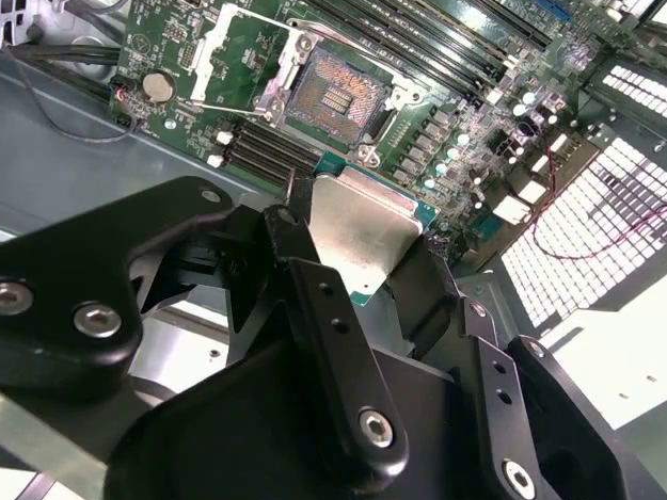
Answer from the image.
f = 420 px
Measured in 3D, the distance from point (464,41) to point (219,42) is 6.1 inches.
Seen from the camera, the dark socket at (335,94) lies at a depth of 11.5 inches.
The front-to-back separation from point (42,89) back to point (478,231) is 2.5 inches.
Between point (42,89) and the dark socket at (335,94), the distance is 8.1 inches.
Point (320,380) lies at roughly 2.7 inches from the camera.
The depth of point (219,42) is 9.1 inches.
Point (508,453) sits 2.8 inches from the camera.
